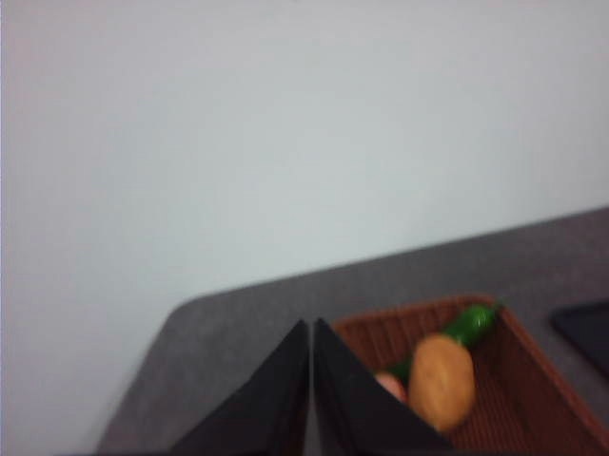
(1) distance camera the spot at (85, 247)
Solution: 73.7 cm.
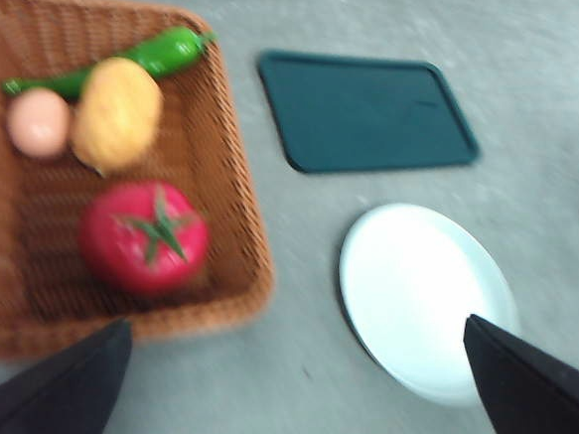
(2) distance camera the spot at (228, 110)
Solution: 38.9 cm.
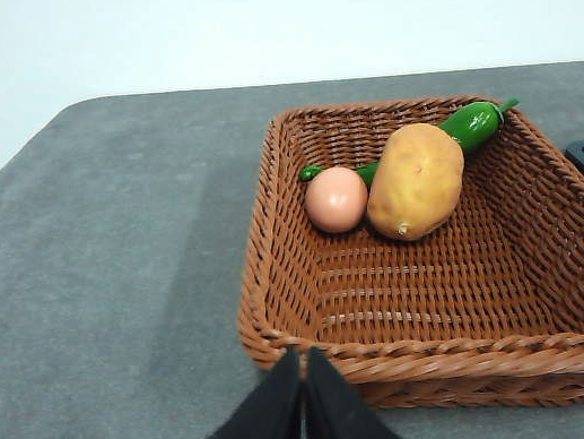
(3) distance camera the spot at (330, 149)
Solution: 44.3 cm.
